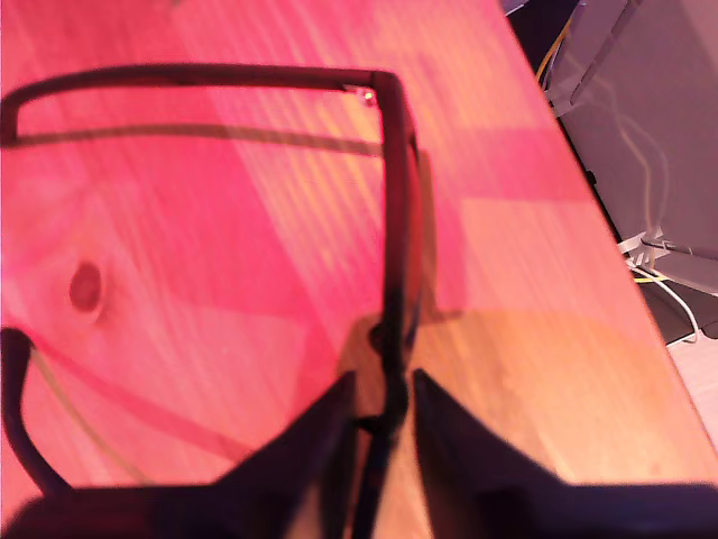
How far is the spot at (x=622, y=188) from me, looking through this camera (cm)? 65 cm
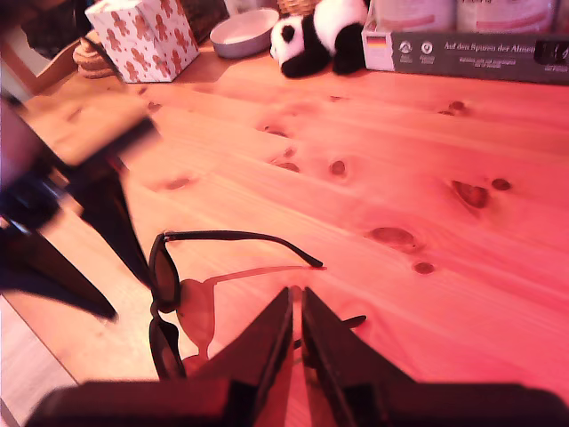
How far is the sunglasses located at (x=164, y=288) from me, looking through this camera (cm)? 31 cm
